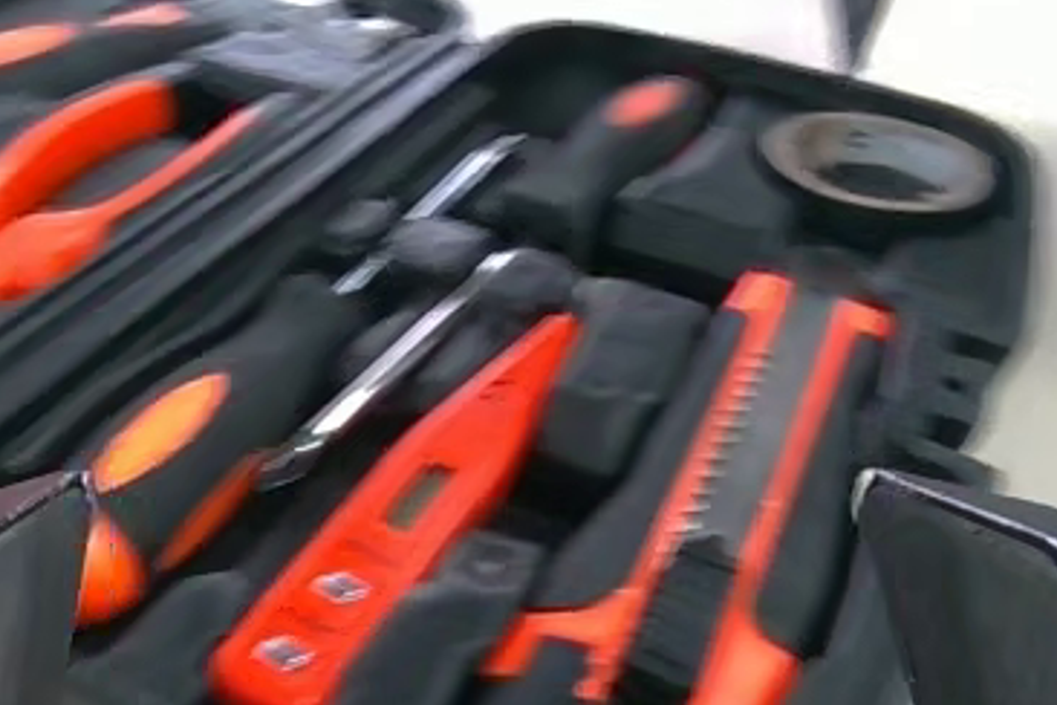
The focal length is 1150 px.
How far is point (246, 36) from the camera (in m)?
0.311
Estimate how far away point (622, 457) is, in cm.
19.7
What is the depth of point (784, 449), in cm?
19.1
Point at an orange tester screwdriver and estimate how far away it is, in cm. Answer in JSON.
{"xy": [654, 654], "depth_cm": 15.7}
